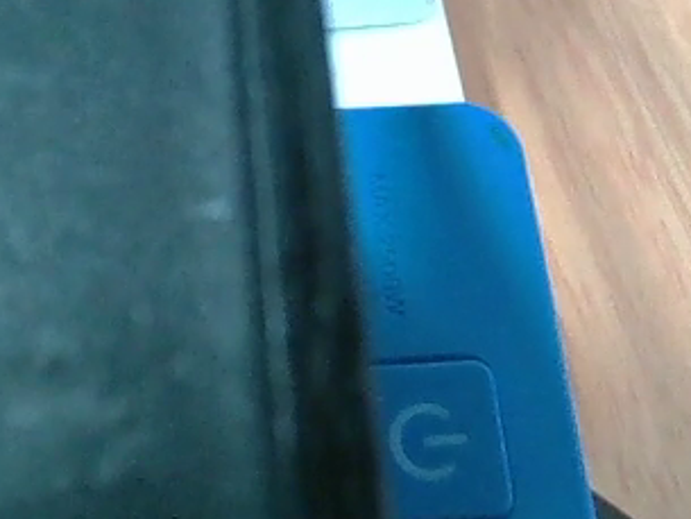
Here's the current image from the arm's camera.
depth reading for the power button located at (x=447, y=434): 0.07 meters
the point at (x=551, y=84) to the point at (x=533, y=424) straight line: 0.13 meters
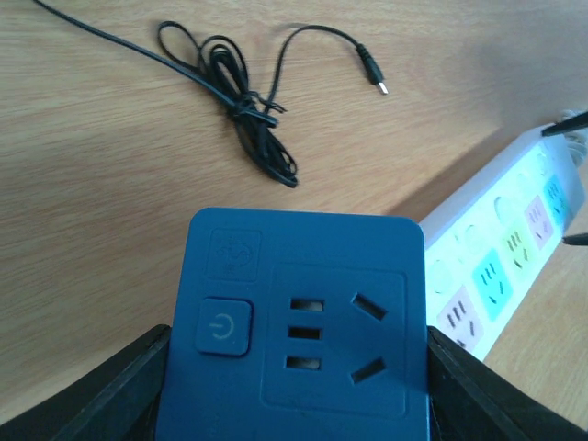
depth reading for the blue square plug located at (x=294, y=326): 0.08 meters
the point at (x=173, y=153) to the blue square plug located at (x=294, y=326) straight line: 0.10 meters
